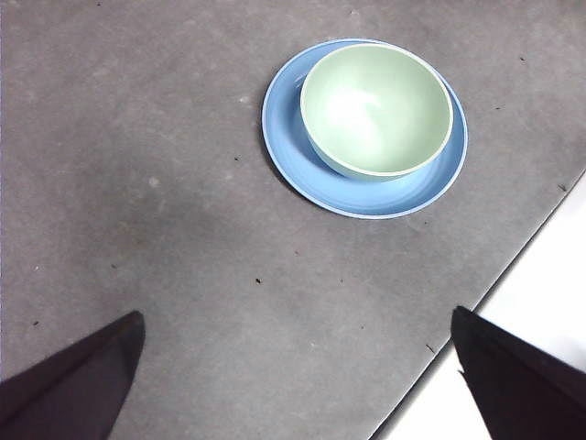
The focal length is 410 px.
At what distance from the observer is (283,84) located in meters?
0.415

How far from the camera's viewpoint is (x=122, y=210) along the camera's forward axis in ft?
1.244

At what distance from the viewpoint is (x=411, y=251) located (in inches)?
15.22

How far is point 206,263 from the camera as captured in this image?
1.205 feet

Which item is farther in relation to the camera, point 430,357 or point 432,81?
point 432,81

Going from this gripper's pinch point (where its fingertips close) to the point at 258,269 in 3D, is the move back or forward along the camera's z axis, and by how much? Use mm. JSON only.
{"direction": "forward", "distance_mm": 246}

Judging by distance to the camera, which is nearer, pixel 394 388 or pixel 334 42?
pixel 394 388

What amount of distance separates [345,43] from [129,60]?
226 mm

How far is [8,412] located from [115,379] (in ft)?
0.110

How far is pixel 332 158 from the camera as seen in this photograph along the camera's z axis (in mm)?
350

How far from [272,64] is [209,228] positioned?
196 millimetres

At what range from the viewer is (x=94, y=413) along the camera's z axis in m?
0.098

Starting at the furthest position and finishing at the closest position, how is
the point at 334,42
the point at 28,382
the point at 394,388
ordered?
the point at 334,42
the point at 394,388
the point at 28,382

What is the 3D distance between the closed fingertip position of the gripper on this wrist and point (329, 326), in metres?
0.243

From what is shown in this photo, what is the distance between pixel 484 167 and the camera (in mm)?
425

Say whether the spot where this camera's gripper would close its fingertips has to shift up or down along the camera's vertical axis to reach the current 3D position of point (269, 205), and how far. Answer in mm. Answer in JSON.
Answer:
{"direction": "up", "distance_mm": 44}

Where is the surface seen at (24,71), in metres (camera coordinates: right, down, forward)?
(-0.280, -0.151, 0.423)

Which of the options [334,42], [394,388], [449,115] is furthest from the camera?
[334,42]

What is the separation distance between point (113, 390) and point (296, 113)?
1.159ft

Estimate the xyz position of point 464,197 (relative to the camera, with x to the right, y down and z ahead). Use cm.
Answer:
(16.2, -2.3, 41.1)

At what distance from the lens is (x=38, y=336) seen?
13.29 inches

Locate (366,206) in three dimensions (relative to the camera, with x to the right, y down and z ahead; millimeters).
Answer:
(62, -13, 388)

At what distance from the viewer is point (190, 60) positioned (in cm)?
44.2

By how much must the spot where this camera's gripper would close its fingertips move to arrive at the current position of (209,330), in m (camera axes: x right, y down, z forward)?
(-0.077, 0.062, 0.226)

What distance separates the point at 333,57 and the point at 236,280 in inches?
8.72

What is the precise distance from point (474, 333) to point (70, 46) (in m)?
0.486
